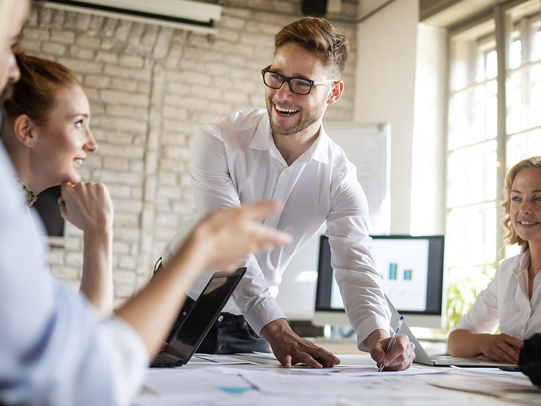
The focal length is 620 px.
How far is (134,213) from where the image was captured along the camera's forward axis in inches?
207

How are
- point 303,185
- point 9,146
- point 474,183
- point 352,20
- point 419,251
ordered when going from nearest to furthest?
point 9,146
point 303,185
point 419,251
point 474,183
point 352,20

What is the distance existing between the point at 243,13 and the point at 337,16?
0.95 m

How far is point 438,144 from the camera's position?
5.35m

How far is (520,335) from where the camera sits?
2313 millimetres

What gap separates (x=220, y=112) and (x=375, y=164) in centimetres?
161

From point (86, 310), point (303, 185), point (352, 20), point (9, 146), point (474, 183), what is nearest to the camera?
point (86, 310)

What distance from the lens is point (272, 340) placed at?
161 cm

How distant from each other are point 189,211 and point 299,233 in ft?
11.2

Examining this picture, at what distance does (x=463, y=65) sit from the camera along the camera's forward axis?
5377mm

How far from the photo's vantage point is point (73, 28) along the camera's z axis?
526 cm

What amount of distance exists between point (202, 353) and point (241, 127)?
0.76m

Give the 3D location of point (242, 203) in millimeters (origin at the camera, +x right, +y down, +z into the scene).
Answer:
(-94, 2, 2103)

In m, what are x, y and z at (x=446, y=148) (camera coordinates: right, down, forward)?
(1.50, -0.47, 5.33)

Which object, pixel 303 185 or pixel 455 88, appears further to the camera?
pixel 455 88

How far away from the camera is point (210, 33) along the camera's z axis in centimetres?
558

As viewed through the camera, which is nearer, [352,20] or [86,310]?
[86,310]

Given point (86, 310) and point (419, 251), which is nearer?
point (86, 310)

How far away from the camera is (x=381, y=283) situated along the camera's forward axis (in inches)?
71.3

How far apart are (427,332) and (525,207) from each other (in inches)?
114

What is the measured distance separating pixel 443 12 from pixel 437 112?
32.8 inches

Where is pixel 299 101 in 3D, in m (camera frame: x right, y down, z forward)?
(0.10, -0.33, 2.04)

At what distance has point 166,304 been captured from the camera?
688mm
